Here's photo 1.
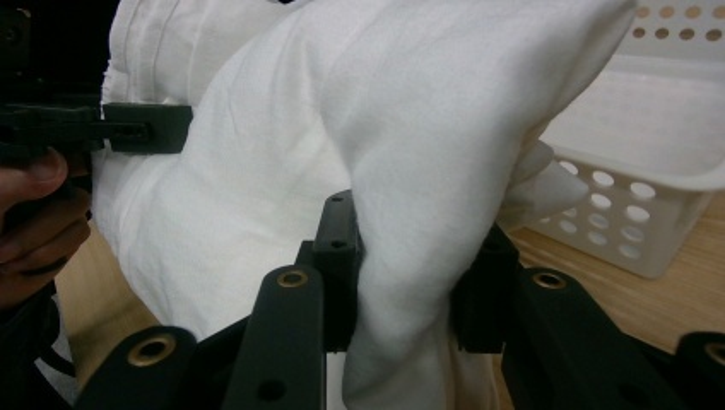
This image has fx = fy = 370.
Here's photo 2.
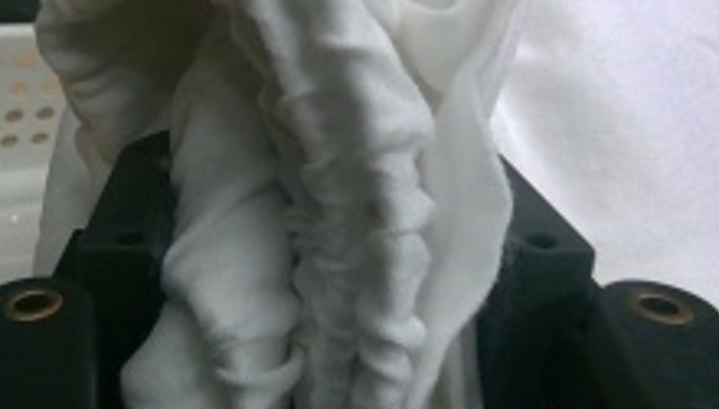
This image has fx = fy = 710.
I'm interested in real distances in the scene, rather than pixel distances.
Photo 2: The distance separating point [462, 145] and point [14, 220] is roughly 28.4 cm.
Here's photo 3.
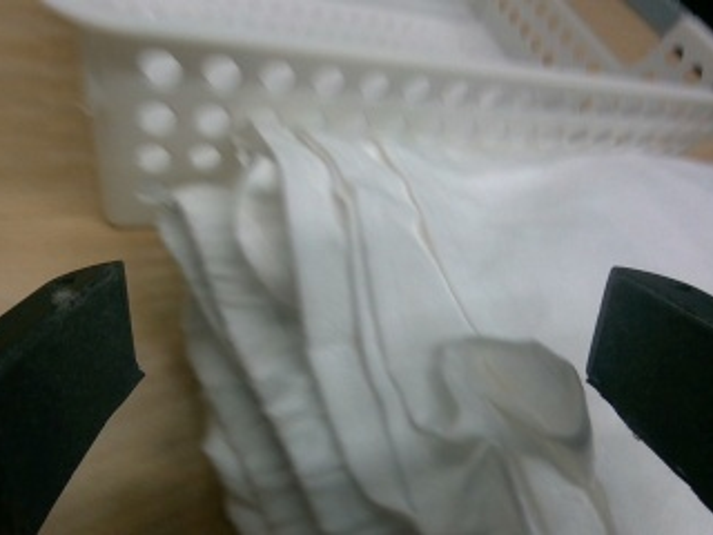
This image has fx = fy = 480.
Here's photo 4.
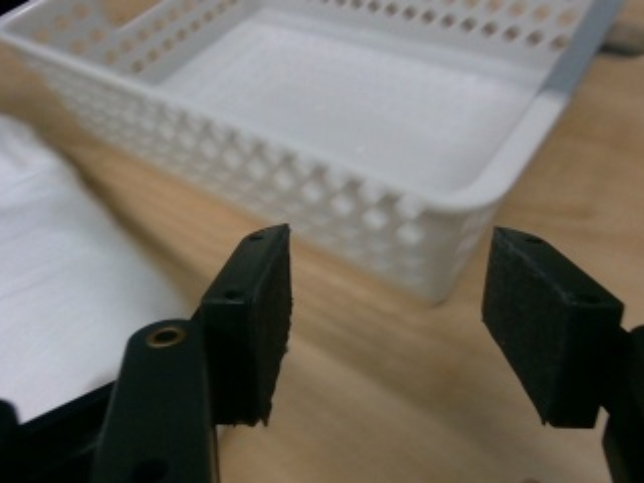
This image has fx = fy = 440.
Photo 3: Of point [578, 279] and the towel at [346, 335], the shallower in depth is the towel at [346, 335].
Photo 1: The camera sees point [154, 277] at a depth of 15.1 cm.
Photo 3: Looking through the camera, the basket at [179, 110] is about 12.3 cm away.
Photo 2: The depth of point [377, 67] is 7.0 cm.
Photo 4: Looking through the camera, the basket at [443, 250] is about 16.3 cm away.
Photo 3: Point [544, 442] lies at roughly 9.6 cm from the camera.
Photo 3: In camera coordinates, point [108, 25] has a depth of 9.4 cm.
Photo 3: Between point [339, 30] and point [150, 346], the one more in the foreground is point [150, 346].
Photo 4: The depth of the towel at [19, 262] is 22.3 cm.
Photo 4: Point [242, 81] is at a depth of 33.3 cm.
